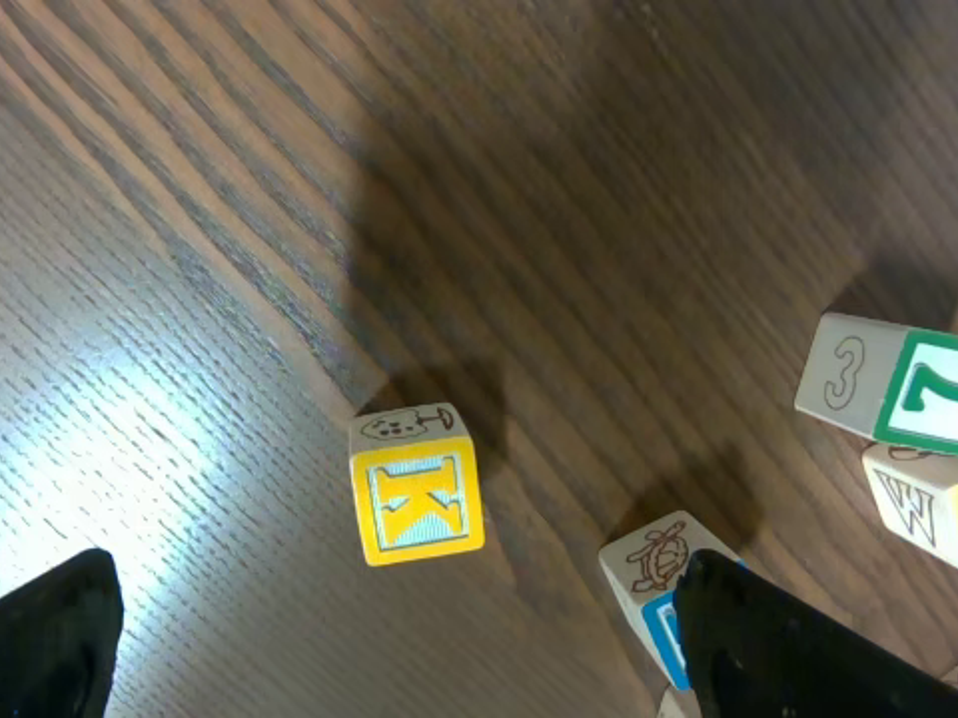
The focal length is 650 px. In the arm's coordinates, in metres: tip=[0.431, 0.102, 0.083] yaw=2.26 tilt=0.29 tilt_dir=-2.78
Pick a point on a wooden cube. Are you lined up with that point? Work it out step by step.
Wooden cube: at (414, 465)
Going straight down, the gripper lands at: (365, 457)
Offset right in the picture ≈ 0.012 m
Offset up in the picture ≈ -0.002 m
Picture right, in the arm's axes = (cos(yaw), sin(yaw)) = (cos(2.26), sin(2.26)) = (-0.636, 0.772)
Picture up, in the arm's axes = (-sin(yaw), cos(yaw)) = (-0.772, -0.636)
Move = offset right · picture right + offset up · picture up = 0.012 · (-0.636, 0.772) + (-0.002) · (-0.772, -0.636) = (-0.006, 0.011) m
Target = tip + move = (0.431, 0.102) + (-0.006, 0.011) = (0.425, 0.113) m
Distance to move = √((-0.006)² + 0.011²) = 0.013 m
Lined up (within 0.02 m)? 0.013 < 0.02, so yes
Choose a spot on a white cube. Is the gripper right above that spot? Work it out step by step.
White cube: at (643, 559)
Going straight down, the gripper lands at: (365, 457)
Offset right in the picture ≈ 0.080 m
Offset up in the picture ≈ -0.037 m
Picture right, in the arm's axes = (cos(yaw), sin(yaw)) = (cos(2.26), sin(2.26)) = (-0.636, 0.772)
Picture up, in the arm's axes = (-sin(yaw), cos(yaw)) = (-0.772, -0.636)
Move = offset right · picture right + offset up · picture up = 0.080 · (-0.636, 0.772) + (-0.037) · (-0.772, -0.636) = (-0.022, 0.085) m
Target = tip + move = (0.431, 0.102) + (-0.022, 0.085) = (0.409, 0.187) m
Distance to move = √((-0.022)² + 0.085²) = 0.088 m
Lined up (within 0.02 m)? 0.088 ≥ 0.02, so no
